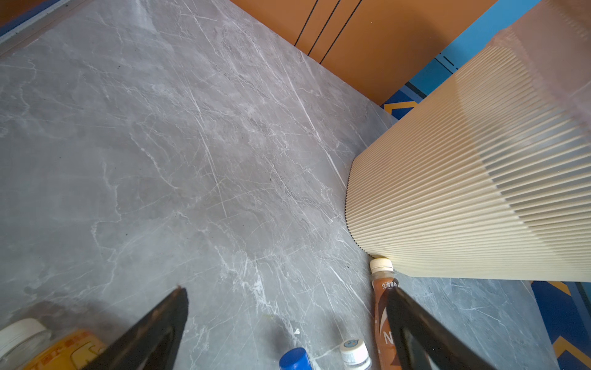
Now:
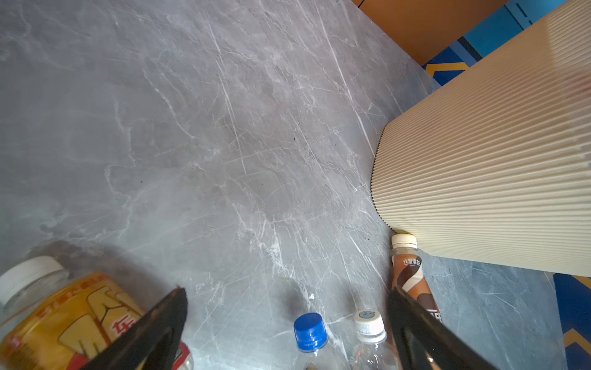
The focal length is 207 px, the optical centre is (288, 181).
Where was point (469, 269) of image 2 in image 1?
[448, 286]
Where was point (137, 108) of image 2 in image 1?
[124, 167]
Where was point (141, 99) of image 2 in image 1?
[127, 158]
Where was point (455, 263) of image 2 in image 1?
[434, 282]
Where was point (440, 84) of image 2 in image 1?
[396, 121]
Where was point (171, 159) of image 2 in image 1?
[155, 210]
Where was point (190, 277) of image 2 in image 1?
hidden
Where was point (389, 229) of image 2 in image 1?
[366, 255]
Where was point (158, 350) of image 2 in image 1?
on the gripper
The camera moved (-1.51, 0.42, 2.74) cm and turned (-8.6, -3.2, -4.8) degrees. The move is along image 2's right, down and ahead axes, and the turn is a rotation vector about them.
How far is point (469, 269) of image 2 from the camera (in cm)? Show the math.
In image 1: (448, 286)
Lens distortion: small, but non-square pixels can throw off triangulation
Estimated depth: about 39.0 cm
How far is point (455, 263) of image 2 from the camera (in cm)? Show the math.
In image 1: (434, 282)
Lens distortion: small, but non-square pixels can throw off triangulation
Estimated depth: about 37.6 cm
